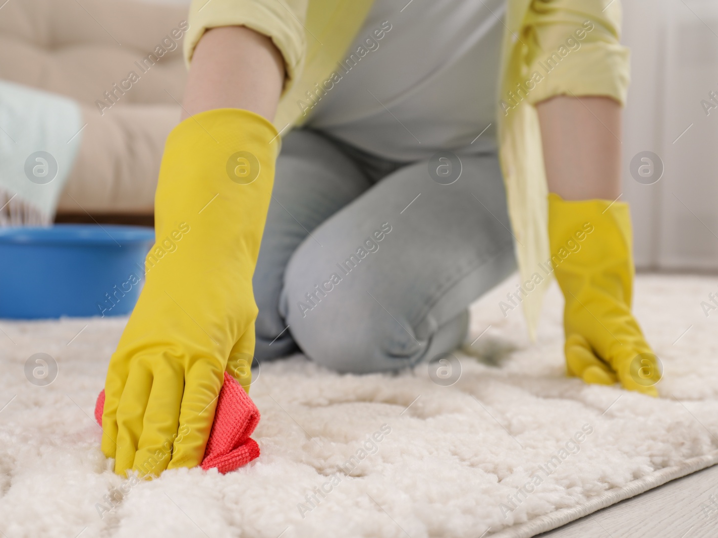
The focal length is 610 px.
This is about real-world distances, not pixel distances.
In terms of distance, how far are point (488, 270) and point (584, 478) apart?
42 centimetres

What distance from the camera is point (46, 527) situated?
32cm

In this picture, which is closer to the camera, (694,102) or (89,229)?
(89,229)

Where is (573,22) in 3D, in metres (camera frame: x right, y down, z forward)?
(0.25, -0.28, 0.70)

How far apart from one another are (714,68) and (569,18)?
5.63 feet

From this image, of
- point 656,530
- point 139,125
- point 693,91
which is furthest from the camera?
point 693,91

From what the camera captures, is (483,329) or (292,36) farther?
(483,329)

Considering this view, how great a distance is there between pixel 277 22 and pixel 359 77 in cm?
40

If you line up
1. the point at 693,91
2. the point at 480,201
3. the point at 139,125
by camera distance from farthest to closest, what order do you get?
the point at 693,91, the point at 139,125, the point at 480,201

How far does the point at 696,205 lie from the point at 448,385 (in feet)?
6.14

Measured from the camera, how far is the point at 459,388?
645 millimetres

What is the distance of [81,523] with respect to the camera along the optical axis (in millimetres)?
333

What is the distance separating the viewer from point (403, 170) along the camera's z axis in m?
0.90

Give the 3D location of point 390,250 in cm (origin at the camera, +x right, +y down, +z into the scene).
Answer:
(4, -2, 78)

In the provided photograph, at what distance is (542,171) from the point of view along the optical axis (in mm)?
884

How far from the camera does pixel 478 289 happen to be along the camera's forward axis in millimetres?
816

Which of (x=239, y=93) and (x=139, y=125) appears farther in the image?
(x=139, y=125)

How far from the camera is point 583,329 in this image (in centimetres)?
69

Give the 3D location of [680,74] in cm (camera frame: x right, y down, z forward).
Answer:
(112, -68, 214)

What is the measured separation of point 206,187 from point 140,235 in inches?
28.0

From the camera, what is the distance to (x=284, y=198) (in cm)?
89

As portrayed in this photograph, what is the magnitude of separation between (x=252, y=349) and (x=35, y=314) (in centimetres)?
76

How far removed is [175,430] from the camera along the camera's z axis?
15.5 inches
